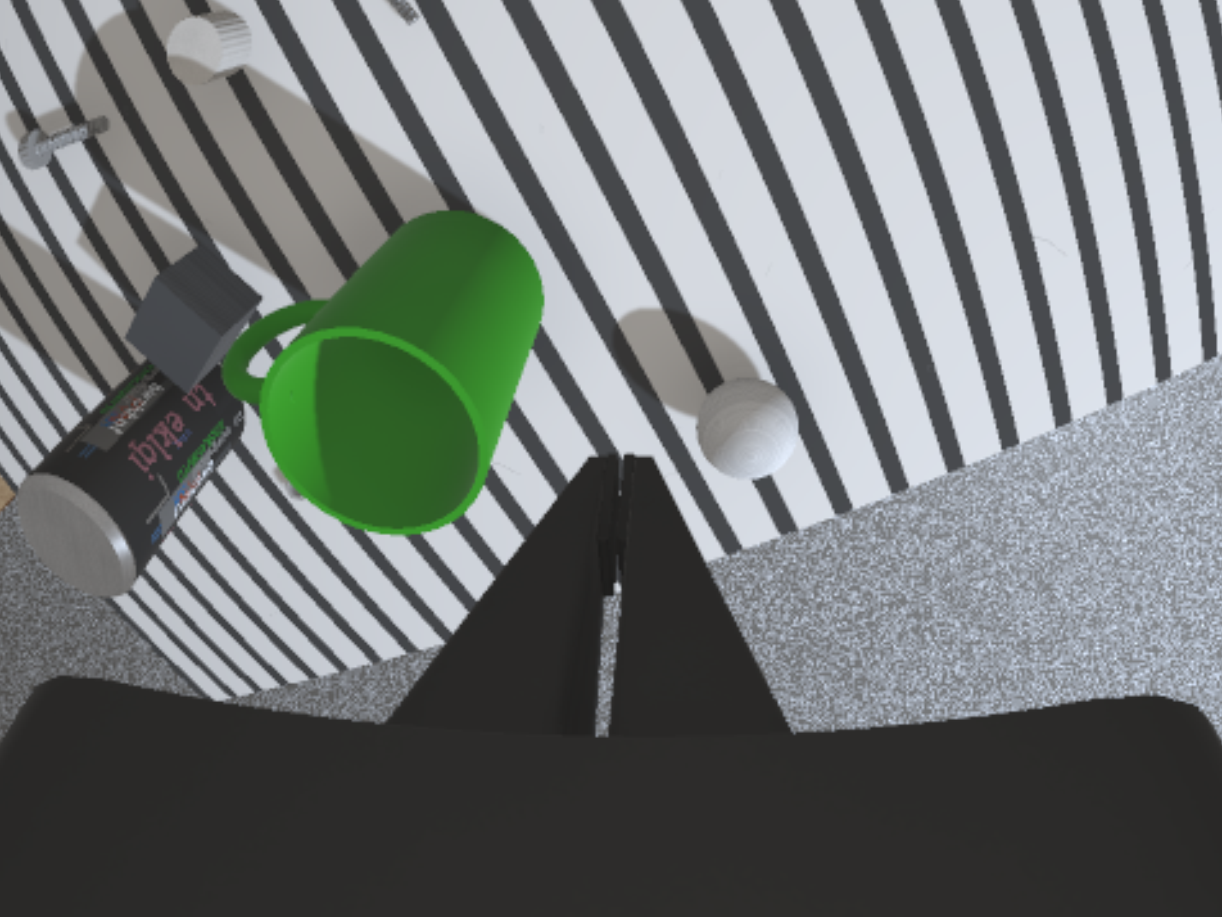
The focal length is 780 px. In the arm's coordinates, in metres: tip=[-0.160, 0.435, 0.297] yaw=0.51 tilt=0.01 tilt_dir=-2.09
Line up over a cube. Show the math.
Cube: at (191, 317)
Where the gripper would land: (655, 182)
Gap right in the image ≈ -0.200 m
Gap up in the image ≈ -0.036 m
Image right, in the arm's axes = (cos(yaw), sin(yaw)) = (cos(0.51), sin(0.51)) = (0.873, 0.488)
Image up, in the arm's axes = (-sin(yaw), cos(yaw)) = (-0.488, 0.873)
Move = gap right · image right + gap up · image up = -0.200 · (0.873, 0.488) + (-0.036) · (-0.488, 0.873) = (-0.157, -0.129) m
Target = tip + move = (-0.160, 0.435) + (-0.157, -0.129) = (-0.317, 0.306) m
Length of the move = √((-0.157)² + (-0.129)²) = 0.203 m
Lined up before moving (within 0.02 m)? 0.203 ≥ 0.02, so no
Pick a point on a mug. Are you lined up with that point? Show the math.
Mug: at (381, 399)
Where the gripper would land: (655, 182)
Gap right in the image ≈ -0.114 m
Gap up in the image ≈ -0.074 m
Image right, in the arm's axes = (cos(yaw), sin(yaw)) = (cos(0.51), sin(0.51)) = (0.873, 0.488)
Image up, in the arm's axes = (-sin(yaw), cos(yaw)) = (-0.488, 0.873)
Move = gap right · image right + gap up · image up = -0.114 · (0.873, 0.488) + (-0.074) · (-0.488, 0.873) = (-0.063, -0.120) m
Target = tip + move = (-0.160, 0.435) + (-0.063, -0.120) = (-0.223, 0.315) m
Length of the move = √((-0.063)² + (-0.120)²) = 0.136 m
Lined up (within 0.02 m)? 0.136 ≥ 0.02, so no
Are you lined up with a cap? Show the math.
Cap: at (209, 47)
Where the gripper would land: (655, 182)
Gap right in the image ≈ -0.175 m
Gap up in the image ≈ 0.074 m
Image right, in the arm's axes = (cos(yaw), sin(yaw)) = (cos(0.51), sin(0.51)) = (0.873, 0.488)
Image up, in the arm's axes = (-sin(yaw), cos(yaw)) = (-0.488, 0.873)
Move = gap right · image right + gap up · image up = -0.175 · (0.873, 0.488) + 0.074 · (-0.488, 0.873) = (-0.189, -0.021) m
Target = tip + move = (-0.160, 0.435) + (-0.189, -0.021) = (-0.349, 0.414) m
Length of the move = √((-0.189)² + (-0.021)²) = 0.190 m
Lined up (within 0.02 m)? 0.190 ≥ 0.02, so no
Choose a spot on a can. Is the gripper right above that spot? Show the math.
Can: at (127, 476)
Where the gripper would land: (655, 182)
Gap right in the image ≈ -0.218 m
Gap up in the image ≈ -0.081 m
Image right, in the arm's axes = (cos(yaw), sin(yaw)) = (cos(0.51), sin(0.51)) = (0.873, 0.488)
Image up, in the arm's axes = (-sin(yaw), cos(yaw)) = (-0.488, 0.873)
Move = gap right · image right + gap up · image up = -0.218 · (0.873, 0.488) + (-0.081) · (-0.488, 0.873) = (-0.151, -0.177) m
Target = tip + move = (-0.160, 0.435) + (-0.151, -0.177) = (-0.311, 0.258) m
Length of the move = √((-0.151)² + (-0.177)²) = 0.233 m
Lined up (within 0.02 m)? 0.233 ≥ 0.02, so no
